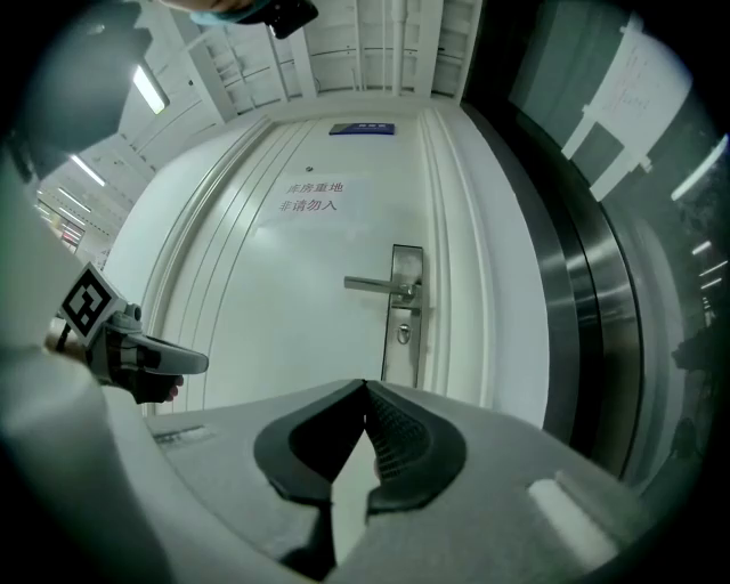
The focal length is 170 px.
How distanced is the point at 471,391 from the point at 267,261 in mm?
530

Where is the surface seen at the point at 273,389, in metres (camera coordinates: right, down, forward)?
(-0.200, 0.210, 0.313)

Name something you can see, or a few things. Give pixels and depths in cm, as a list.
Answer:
- keyhole (402, 332): 33.0 cm
- handle (374, 283): 30.0 cm
- plate (404, 305): 34.5 cm

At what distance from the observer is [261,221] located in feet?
1.479

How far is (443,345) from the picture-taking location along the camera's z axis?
0.963 ft

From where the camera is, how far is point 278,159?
1.840ft

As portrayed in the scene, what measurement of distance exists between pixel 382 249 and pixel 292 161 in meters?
0.540

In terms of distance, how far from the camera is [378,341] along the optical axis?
0.334 metres

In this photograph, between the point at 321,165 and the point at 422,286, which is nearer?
the point at 422,286

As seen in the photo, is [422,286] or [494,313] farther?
[422,286]

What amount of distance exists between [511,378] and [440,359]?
0.507 feet

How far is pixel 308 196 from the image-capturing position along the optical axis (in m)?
0.466

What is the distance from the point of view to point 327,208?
1.462 ft

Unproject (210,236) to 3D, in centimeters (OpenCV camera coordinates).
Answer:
(-53.8, -18.9, 45.6)

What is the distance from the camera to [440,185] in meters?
0.411

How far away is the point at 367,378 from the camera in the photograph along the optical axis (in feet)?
1.026

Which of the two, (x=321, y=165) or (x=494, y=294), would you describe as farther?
(x=321, y=165)

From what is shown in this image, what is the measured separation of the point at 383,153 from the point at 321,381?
28.62 inches
